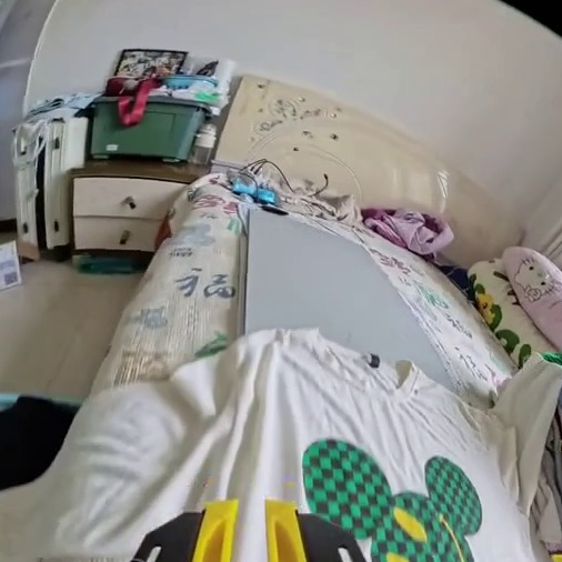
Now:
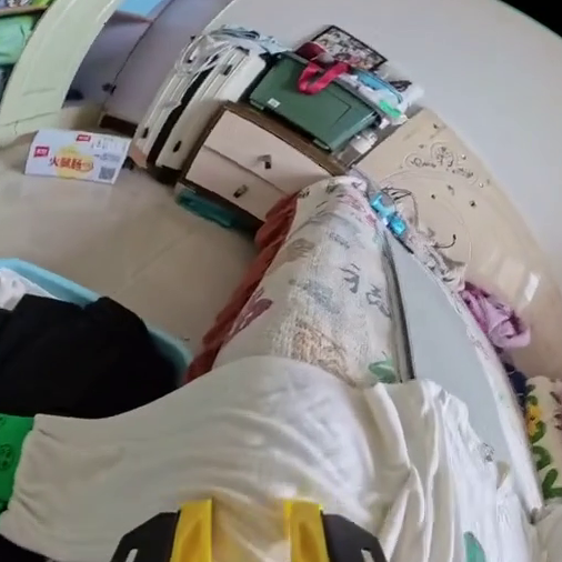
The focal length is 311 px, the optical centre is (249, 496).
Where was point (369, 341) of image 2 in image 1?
[197, 332]
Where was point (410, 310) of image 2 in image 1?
[258, 277]
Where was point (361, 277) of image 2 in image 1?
[201, 275]
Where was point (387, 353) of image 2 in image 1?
[221, 331]
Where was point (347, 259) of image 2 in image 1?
[187, 266]
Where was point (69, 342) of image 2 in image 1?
[6, 439]
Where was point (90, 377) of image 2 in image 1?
[25, 456]
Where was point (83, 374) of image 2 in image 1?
[20, 456]
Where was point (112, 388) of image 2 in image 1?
[42, 456]
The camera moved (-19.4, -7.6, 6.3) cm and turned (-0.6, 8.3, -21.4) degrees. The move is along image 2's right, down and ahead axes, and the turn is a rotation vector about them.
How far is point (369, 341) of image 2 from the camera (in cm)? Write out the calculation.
Same point in image 1: (197, 332)
Lens distortion: too large to triangulate
Depth by eye ≈ 33.5 cm
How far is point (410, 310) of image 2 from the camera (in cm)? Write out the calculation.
Same point in image 1: (258, 277)
Lens distortion: too large to triangulate
Depth by eye ≈ 46.6 cm
